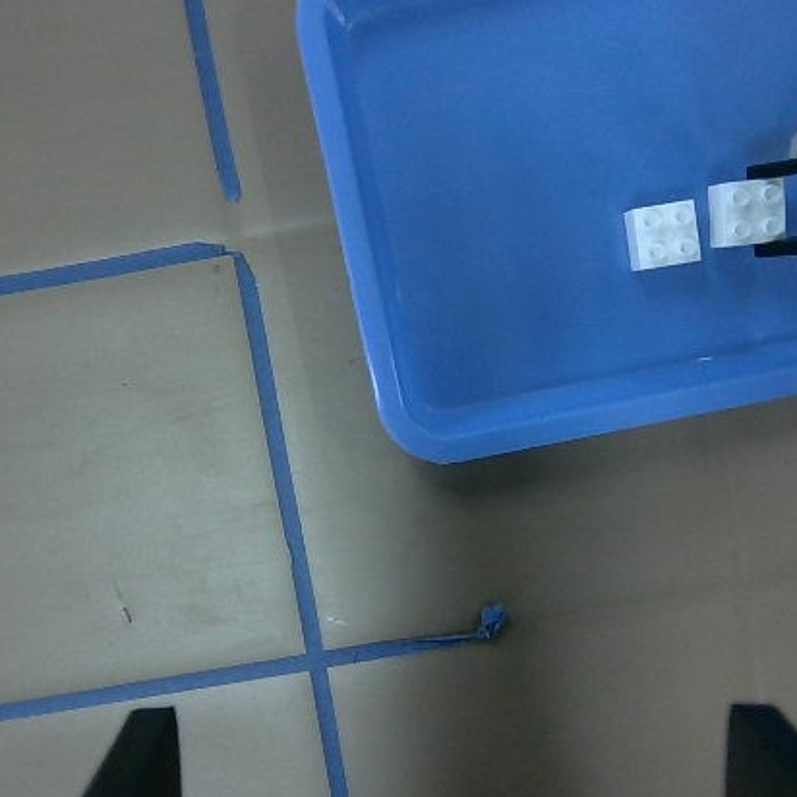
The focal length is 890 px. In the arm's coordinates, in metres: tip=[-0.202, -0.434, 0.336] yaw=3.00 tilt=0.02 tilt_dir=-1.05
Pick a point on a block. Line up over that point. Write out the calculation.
Block: at (660, 231)
Going straight down, the gripper lands at: (418, 448)
Offset right in the picture: about 0.127 m
Offset up in the picture: about 0.113 m
Picture right, in the arm's axes = (cos(yaw), sin(yaw)) = (cos(3.00), sin(3.00)) = (-0.990, 0.141)
Picture up, in the arm's axes = (-sin(yaw), cos(yaw)) = (-0.141, -0.990)
Move = offset right * picture right + offset up * picture up = 0.127 * (-0.990, 0.141) + 0.113 * (-0.141, -0.990) = (-0.142, -0.094) m
Target = tip + move = (-0.202, -0.434) + (-0.142, -0.094) = (-0.344, -0.528) m
Distance to move = sqrt((-0.142)^2 + (-0.094)^2) = 0.170 m
Lined up to begin with (within 0.02 m)? 0.170 >= 0.02, so no
